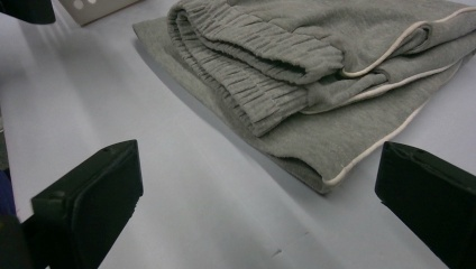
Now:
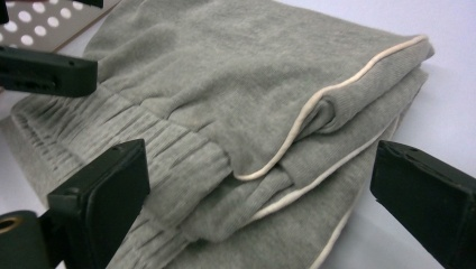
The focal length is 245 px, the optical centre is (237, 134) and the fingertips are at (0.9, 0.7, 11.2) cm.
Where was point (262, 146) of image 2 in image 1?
[367, 55]
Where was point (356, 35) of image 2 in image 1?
[440, 2]
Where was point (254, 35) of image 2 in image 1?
out of view
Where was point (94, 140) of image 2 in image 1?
[240, 32]
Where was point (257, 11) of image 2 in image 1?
out of view
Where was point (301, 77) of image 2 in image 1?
[398, 20]
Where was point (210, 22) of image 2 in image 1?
out of view
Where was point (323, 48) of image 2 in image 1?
[413, 8]
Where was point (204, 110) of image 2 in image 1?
[323, 30]
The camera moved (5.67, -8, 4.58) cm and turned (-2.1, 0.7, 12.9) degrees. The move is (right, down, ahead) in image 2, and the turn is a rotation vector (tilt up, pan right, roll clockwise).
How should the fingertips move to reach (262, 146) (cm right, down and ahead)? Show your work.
In image 1: (367, 55)
Lens distortion: small
Corrected for the turn = (367, 55) rotated by (2.1, -0.7, -12.9) degrees = (343, 18)
Parallax in y = 18 - 146 = -128 px
Pixels from centre = 18 - 134 = -116 px
Depth = (focal length * move down - pixels from centre * move ahead) / parallax = (245 * (-8) - (-116) * 4.58) / (-128) = (-1960 - (-531.28)) / (-128) = -1428.72 / (-128) = 11.2 cm
Right of the camera = (x - centre x) * depth / focal length = (262 - 237) * 11.2 / 245 = 1.1 cm
Down from the camera = (y - centre y) * depth / focal length = (146 - 134) * 11.2 / 245 = 0.5 cm
Offset = (right, down, depth) - fingertips = (1.1, 0.5, 11.2) - (0.9, 0.7, 11.2) = (0.2, -0.2, 0.0) cm
Would the fingertips close on that exact spot? yes
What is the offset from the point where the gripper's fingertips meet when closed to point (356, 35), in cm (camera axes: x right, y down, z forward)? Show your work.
In image 1: (440, 2)
Lens distortion: small
Corrected for the turn = (440, 2) rotated by (2.1, -0.7, -12.9) degrees = (404, -51)
Parallax in y = -51 - 35 = -86 px
Pixels from centre = -51 - 134 = -185 px
Depth = (focal length * move down - pixels from centre * move ahead) / parallax = (245 * (-8) - (-185) * 4.58) / (-86) = (-1960 - (-847.3)) / (-86) = -1112.7 / (-86) = 12.9 cm
Right of the camera = (x - centre x) * depth / focal length = (356 - 237) * 12.9 / 245 = 6.3 cm
Down from the camera = (y - centre y) * depth / focal length = (35 - 134) * 12.9 / 245 = -5.2 cm
Offset = (right, down, depth) - fingertips = (6.3, -5.2, 12.9) - (0.9, 0.7, 11.2) = (5.4, -5.9, 1.7) cm
Would the fingertips close on that exact spot? no
